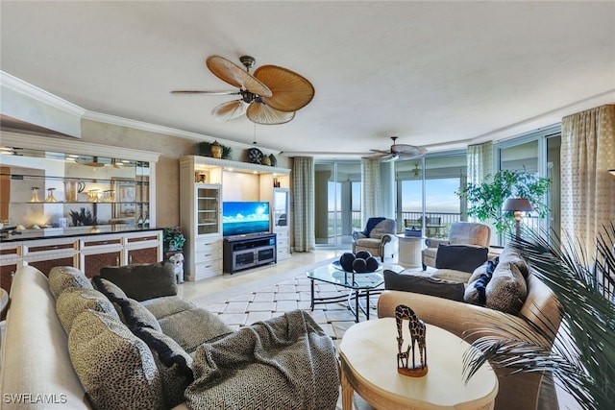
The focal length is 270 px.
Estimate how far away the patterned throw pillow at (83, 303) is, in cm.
117.8
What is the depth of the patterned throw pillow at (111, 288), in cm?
168.5
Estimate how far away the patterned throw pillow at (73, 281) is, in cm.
153.3
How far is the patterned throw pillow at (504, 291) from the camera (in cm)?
158.7
